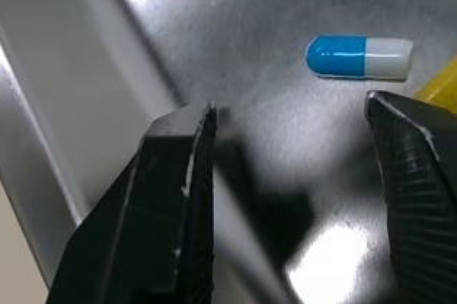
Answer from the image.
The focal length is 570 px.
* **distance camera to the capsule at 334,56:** 10.7 centimeters
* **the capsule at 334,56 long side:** 1.9 centimeters
